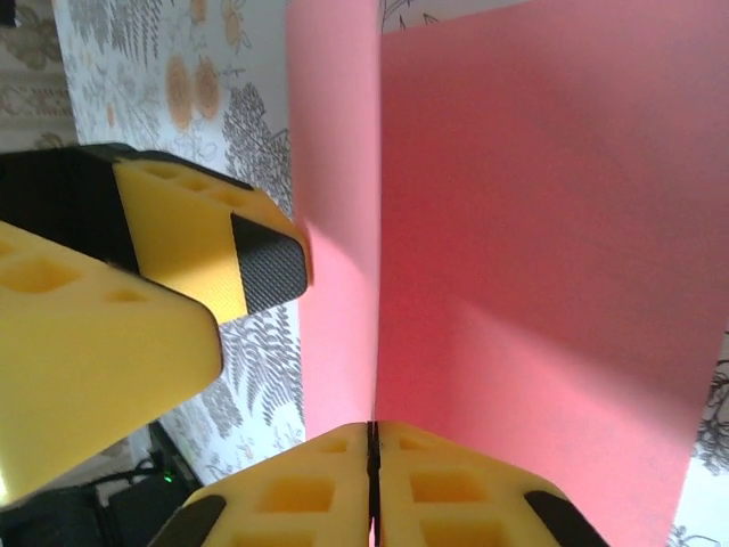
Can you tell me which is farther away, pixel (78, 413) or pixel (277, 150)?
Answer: pixel (277, 150)
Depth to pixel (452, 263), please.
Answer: about 12.6 centimeters
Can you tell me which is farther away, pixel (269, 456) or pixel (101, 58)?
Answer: pixel (101, 58)
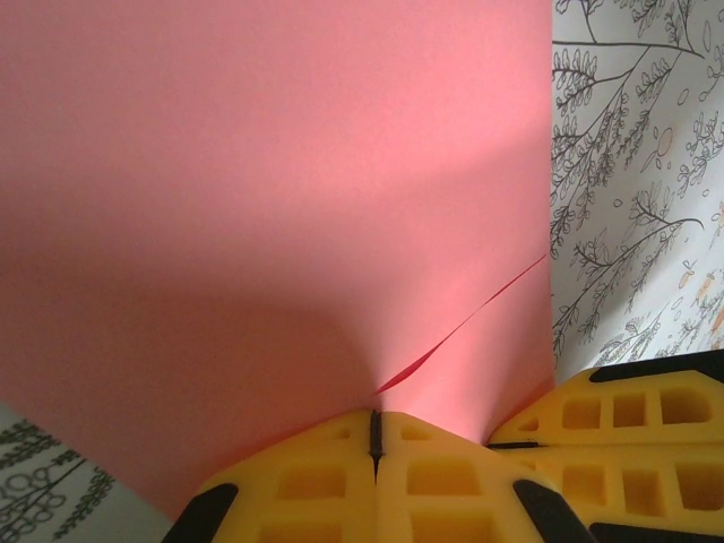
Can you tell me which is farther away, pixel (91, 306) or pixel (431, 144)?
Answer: pixel (431, 144)
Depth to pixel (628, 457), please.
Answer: about 10.2 centimeters
